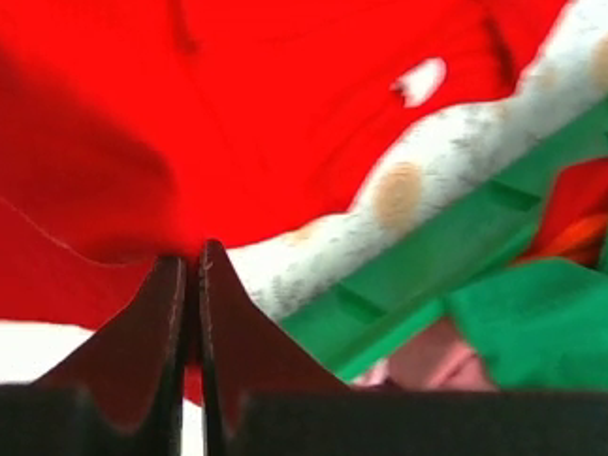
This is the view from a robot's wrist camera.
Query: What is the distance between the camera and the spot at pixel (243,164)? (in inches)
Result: Approximately 13 inches.
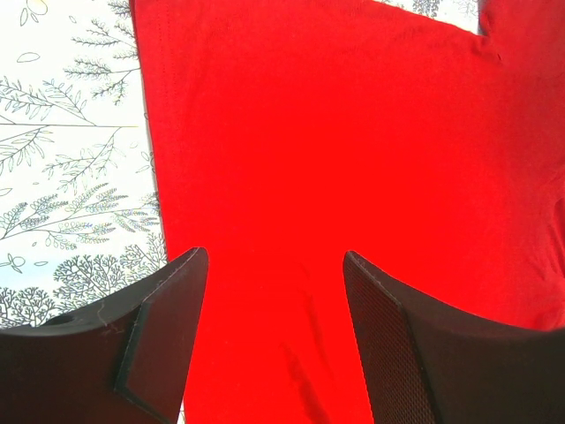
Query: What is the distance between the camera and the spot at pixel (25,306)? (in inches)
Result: Approximately 8 inches.
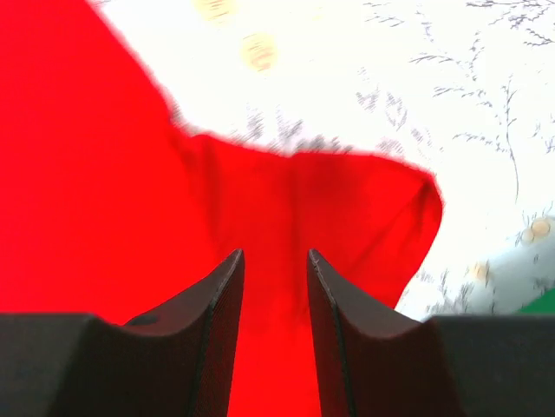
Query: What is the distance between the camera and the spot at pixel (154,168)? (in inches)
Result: Approximately 8 inches.
